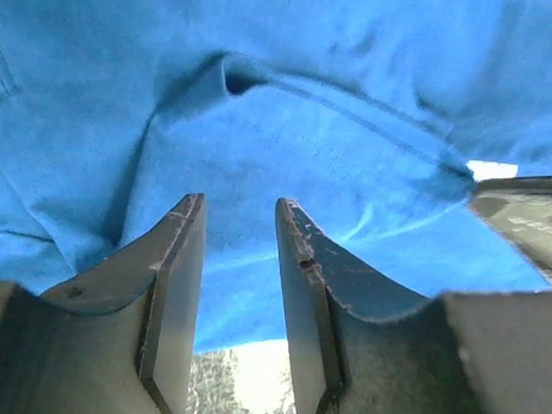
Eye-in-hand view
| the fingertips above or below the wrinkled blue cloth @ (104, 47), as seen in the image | below |
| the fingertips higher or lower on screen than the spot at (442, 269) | higher |
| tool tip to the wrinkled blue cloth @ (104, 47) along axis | 5 cm |
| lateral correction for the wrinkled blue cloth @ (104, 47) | left |
